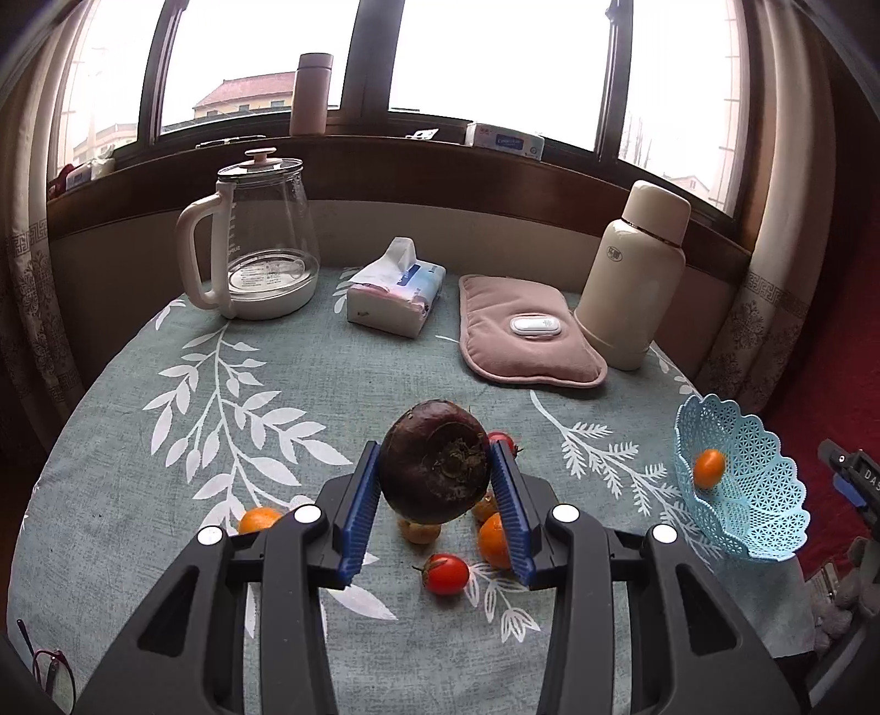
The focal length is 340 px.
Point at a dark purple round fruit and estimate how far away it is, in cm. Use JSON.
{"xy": [435, 469], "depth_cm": 10.1}
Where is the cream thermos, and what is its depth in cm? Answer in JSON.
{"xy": [632, 280], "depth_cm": 35.6}
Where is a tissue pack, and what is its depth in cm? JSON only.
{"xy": [396, 289], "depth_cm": 37.8}
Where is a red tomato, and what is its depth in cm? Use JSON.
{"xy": [445, 574], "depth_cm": 16.7}
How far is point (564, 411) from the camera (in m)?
0.319
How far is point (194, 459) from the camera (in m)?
0.210
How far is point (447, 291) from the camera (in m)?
0.508
